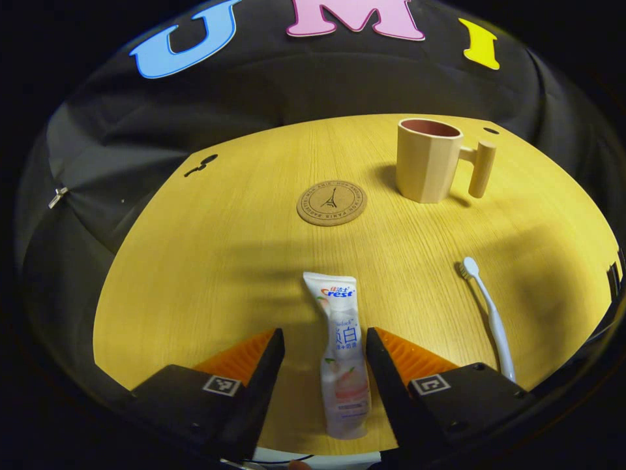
the surface at x=439, y=250 z-depth (metres)	0.191
camera range to the surface at x=326, y=231 (metres)	0.239
the surface at x=326, y=231–the surface at x=441, y=194 distance (metres)	0.157
